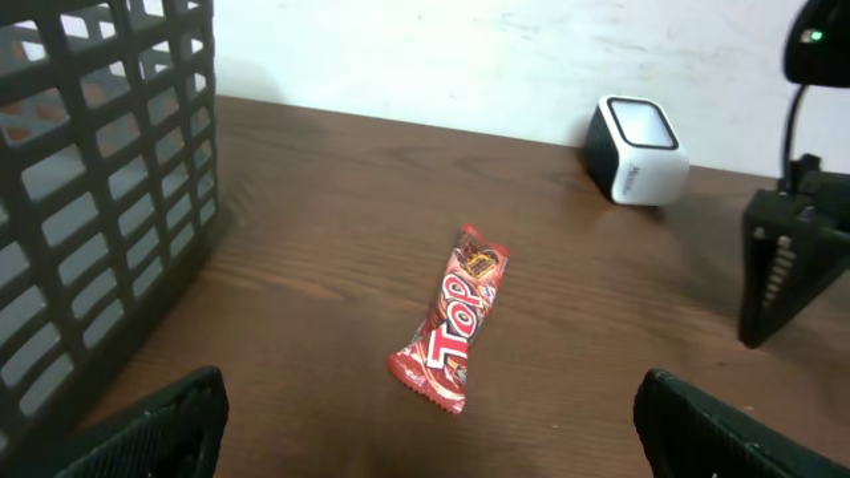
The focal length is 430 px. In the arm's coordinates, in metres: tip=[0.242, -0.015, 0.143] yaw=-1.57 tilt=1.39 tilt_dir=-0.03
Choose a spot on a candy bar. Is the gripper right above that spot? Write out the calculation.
Candy bar: pixel (452, 333)
Spot straight below the gripper: below the image
Gap right in the image ≈ 0.036 m
Gap up in the image ≈ 0.134 m
Image right, in the arm's axes = (cos(yaw), sin(yaw)) = (cos(-1.57), sin(-1.57)) = (0.001, -1.000)
Image up, in the arm's axes = (-sin(yaw), cos(yaw)) = (1.000, 0.001)
Move = gap right × image right + gap up × image up = 0.036 × (0.001, -1.000) + 0.134 × (1.000, 0.001) = (0.134, -0.036) m
Target = tip + move = (0.242, -0.015) + (0.134, -0.036) = (0.376, -0.051) m
Length of the move = √(0.134² + (-0.036)²) = 0.139 m
Lined up (within 0.02 m)? 0.139 ≥ 0.02, so no
